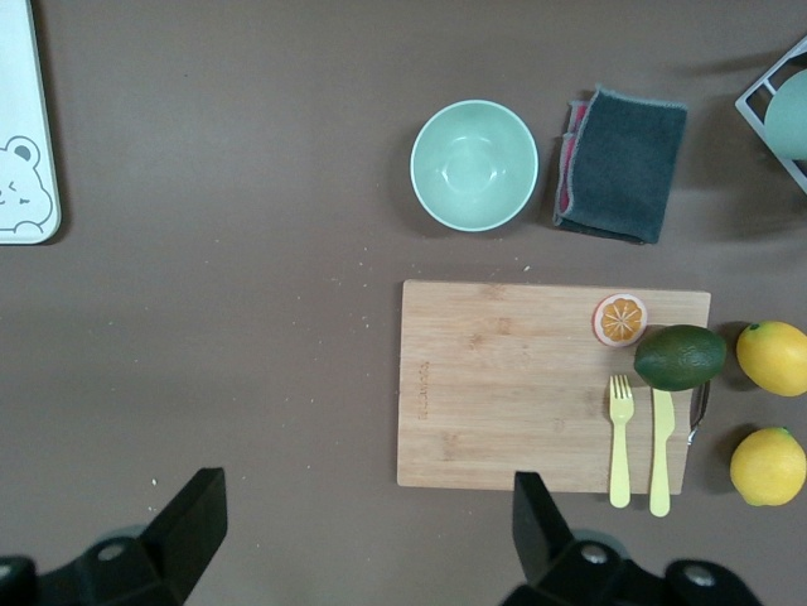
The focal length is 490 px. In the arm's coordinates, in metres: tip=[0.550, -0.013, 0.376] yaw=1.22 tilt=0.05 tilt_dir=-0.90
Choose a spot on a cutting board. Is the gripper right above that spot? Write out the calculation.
Cutting board: at (506, 365)
Going straight down, the gripper lands at: (402, 305)
Error right in the image ≈ 0.113 m
Error up in the image ≈ -0.065 m
Image right, in the arm's axes = (cos(yaw), sin(yaw)) = (cos(1.22), sin(1.22)) = (0.344, 0.939)
Image up, in the arm's axes = (-sin(yaw), cos(yaw)) = (-0.939, 0.344)
Move = error right × image right + error up × image up = 0.113 × (0.344, 0.939) + (-0.065) × (-0.939, 0.344) = (0.100, 0.084) m
New position = tip + move = (0.550, -0.013) + (0.100, 0.084) = (0.650, 0.071) m
Distance to move = √(0.100² + 0.084²) = 0.131 m
Lined up (within 0.02 m)? 0.131 ≥ 0.02, so no
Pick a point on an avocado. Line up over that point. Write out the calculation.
Avocado: at (679, 356)
Going straight down, the gripper lands at: (402, 305)
Error right in the image ≈ 0.269 m
Error up in the image ≈ -0.040 m
Image right, in the arm's axes = (cos(yaw), sin(yaw)) = (cos(1.22), sin(1.22)) = (0.344, 0.939)
Image up, in the arm's axes = (-sin(yaw), cos(yaw)) = (-0.939, 0.344)
Move = error right × image right + error up × image up = 0.269 × (0.344, 0.939) + (-0.040) × (-0.939, 0.344) = (0.130, 0.239) m
New position = tip + move = (0.550, -0.013) + (0.130, 0.239) = (0.680, 0.226) m
Distance to move = √(0.130² + 0.239²) = 0.272 m
Already lined up (within 0.02 m)? 0.272 ≥ 0.02, so no
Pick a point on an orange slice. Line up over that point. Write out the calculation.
Orange slice: at (621, 316)
Going straight down, the gripper lands at: (402, 305)
Error right in the image ≈ 0.232 m
Error up in the image ≈ -0.010 m
Image right, in the arm's axes = (cos(yaw), sin(yaw)) = (cos(1.22), sin(1.22)) = (0.344, 0.939)
Image up, in the arm's axes = (-sin(yaw), cos(yaw)) = (-0.939, 0.344)
Move = error right × image right + error up × image up = 0.232 × (0.344, 0.939) + (-0.010) × (-0.939, 0.344) = (0.089, 0.214) m
New position = tip + move = (0.550, -0.013) + (0.089, 0.214) = (0.639, 0.201) m
Distance to move = √(0.089² + 0.214²) = 0.232 m
Already lined up (within 0.02 m)? 0.232 ≥ 0.02, so no
